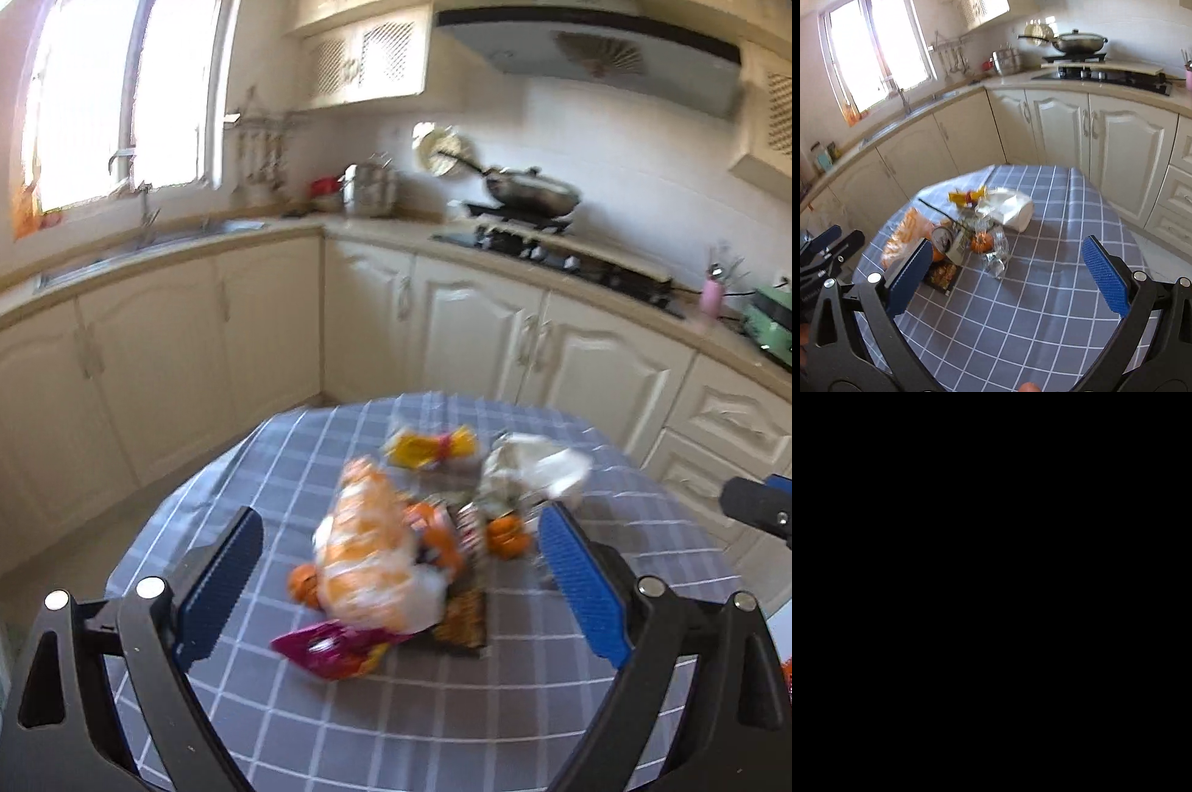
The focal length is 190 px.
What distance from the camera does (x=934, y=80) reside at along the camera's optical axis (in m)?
1.451

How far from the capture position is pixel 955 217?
0.376 m

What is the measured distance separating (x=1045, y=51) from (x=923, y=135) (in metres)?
1.169

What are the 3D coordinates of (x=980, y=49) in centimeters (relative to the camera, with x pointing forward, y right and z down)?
(147.7, -18.4, -149.6)

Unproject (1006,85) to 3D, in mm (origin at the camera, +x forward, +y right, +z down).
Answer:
(1018, 53, -688)

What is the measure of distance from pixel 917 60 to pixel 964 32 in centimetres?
53.2

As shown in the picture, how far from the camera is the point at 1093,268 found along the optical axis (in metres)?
0.093

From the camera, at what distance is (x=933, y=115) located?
3.569ft

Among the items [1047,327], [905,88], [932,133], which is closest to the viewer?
[1047,327]

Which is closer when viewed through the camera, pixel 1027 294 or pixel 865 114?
pixel 1027 294

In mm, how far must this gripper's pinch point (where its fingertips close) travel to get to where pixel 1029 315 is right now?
145

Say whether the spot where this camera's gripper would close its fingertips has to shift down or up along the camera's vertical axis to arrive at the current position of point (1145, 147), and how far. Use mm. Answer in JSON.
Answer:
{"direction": "up", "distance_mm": 219}

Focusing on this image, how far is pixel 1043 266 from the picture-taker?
9.67 inches

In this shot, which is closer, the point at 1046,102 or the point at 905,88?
the point at 1046,102

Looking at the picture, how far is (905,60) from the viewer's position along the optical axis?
4.152ft

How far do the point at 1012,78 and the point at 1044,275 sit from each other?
1.334m

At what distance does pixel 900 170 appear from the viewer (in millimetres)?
1116

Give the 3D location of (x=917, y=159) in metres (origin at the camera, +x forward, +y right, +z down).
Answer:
(1.158, -0.528, -0.237)

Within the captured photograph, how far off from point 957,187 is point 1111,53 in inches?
49.22

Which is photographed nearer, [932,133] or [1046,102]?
[1046,102]

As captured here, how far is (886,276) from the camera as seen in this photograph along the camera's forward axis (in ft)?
0.238

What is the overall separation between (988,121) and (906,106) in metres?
0.720

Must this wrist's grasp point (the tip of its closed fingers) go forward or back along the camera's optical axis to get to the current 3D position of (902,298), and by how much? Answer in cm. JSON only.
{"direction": "back", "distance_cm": 6.0}

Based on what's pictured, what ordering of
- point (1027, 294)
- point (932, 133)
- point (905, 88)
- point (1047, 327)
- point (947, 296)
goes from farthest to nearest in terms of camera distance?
point (905, 88) > point (932, 133) > point (947, 296) > point (1027, 294) > point (1047, 327)

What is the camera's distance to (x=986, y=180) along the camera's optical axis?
43.4 cm

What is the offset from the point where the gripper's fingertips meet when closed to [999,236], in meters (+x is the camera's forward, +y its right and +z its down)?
(0.172, -0.004, 0.037)

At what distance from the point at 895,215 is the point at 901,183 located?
0.824 metres
